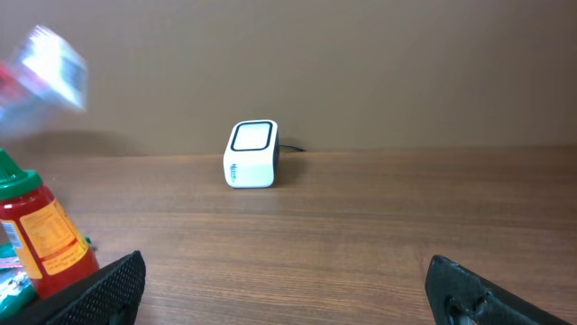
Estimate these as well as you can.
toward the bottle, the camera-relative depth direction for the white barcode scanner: closer
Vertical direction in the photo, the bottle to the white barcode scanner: up.
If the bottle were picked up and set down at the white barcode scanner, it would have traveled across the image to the right.
